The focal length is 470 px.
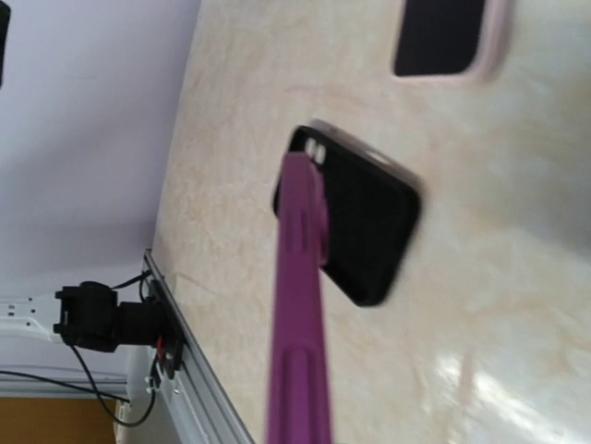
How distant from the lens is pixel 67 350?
837 millimetres

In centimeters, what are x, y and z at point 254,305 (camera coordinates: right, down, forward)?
(-3.3, 7.5, 41.9)

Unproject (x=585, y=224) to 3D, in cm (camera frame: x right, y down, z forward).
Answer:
(11.4, 0.1, 16.5)

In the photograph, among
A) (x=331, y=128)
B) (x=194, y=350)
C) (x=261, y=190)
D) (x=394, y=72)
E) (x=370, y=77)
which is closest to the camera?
(x=394, y=72)

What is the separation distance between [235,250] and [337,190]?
189 millimetres

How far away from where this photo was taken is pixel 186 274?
2.005ft

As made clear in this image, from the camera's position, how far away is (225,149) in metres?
0.533

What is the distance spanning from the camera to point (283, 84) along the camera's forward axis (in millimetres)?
417

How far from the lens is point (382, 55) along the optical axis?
11.45 inches

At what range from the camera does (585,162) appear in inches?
6.57

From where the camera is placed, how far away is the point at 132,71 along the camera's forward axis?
2.522 ft

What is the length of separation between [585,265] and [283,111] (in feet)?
0.977

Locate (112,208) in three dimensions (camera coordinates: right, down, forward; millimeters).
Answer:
(-320, -25, 812)

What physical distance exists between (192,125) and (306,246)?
624 millimetres

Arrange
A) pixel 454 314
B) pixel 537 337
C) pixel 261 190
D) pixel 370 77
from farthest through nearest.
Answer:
1. pixel 261 190
2. pixel 370 77
3. pixel 454 314
4. pixel 537 337

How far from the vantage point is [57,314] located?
0.580 metres

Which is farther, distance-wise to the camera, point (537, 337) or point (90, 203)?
point (90, 203)

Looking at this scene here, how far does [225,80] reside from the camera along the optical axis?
0.565 m

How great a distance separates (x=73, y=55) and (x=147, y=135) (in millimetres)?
186

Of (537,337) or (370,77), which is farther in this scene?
(370,77)

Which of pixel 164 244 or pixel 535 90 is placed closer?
pixel 535 90

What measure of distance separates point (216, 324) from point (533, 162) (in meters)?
0.383

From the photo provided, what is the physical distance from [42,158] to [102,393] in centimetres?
46.2
